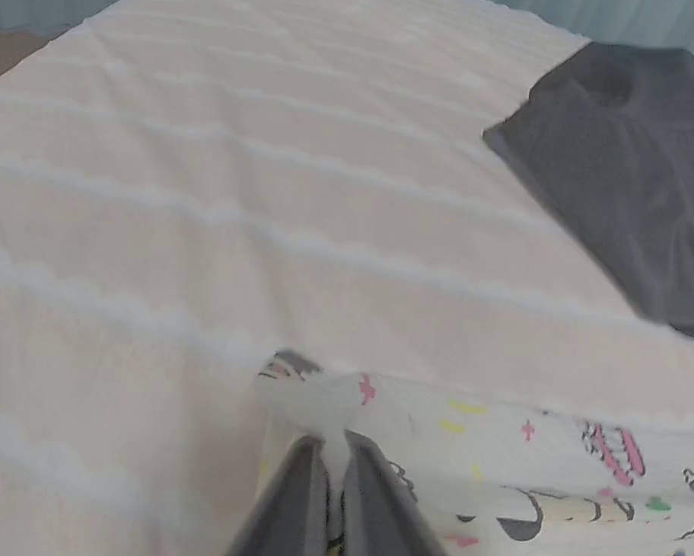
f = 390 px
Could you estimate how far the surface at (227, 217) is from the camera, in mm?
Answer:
222 millimetres
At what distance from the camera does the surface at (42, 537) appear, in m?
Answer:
0.111 metres
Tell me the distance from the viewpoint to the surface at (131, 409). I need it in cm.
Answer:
15.0 centimetres
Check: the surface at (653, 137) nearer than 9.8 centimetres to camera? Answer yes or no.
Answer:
No
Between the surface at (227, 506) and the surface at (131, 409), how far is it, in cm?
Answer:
5.6 centimetres
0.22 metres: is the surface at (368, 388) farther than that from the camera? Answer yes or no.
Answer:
No
